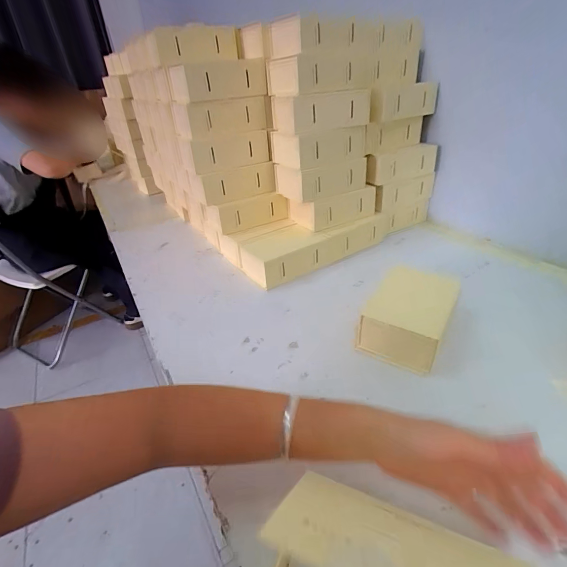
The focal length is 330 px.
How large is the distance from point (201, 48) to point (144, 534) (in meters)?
1.27

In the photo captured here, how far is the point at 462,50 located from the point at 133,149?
0.96 m

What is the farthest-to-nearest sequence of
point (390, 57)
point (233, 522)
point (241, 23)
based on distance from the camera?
point (390, 57)
point (241, 23)
point (233, 522)

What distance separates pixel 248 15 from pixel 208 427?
2.206 feet

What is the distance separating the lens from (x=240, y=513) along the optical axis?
0.997 ft

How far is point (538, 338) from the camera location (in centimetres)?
46.6

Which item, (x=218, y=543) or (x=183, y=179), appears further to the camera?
(x=218, y=543)

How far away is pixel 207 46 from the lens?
2.267 ft

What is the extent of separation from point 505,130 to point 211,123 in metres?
0.60

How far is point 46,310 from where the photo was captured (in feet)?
5.74

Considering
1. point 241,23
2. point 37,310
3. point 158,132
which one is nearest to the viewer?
point 241,23

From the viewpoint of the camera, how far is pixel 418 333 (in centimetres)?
41.4

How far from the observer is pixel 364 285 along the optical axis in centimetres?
62.8

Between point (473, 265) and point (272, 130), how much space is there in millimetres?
481

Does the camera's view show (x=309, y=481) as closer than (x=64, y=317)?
Yes

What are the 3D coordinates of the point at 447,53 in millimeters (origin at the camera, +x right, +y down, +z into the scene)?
(318, -445, 646)

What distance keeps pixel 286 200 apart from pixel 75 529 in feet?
3.64

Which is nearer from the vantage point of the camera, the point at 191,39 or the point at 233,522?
the point at 233,522

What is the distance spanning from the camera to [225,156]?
2.169 feet

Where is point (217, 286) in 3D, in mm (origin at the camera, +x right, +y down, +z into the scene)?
(-129, 5, 647)

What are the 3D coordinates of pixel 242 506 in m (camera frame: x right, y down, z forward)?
(-0.038, 0.206, 0.308)

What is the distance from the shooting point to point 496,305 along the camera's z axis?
21.11 inches

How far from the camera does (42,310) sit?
174.2cm
